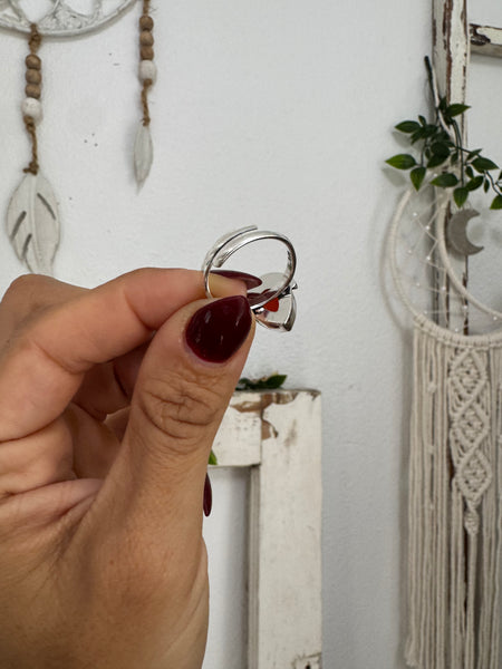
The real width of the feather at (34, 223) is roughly 44 millimetres.
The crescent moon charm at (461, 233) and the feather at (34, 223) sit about 396 millimetres from each other.
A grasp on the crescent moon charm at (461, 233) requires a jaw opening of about 36 millimetres.
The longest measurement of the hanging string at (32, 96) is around 125 millimetres.
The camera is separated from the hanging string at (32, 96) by 723 millimetres.
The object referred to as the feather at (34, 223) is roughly 86 millimetres long.
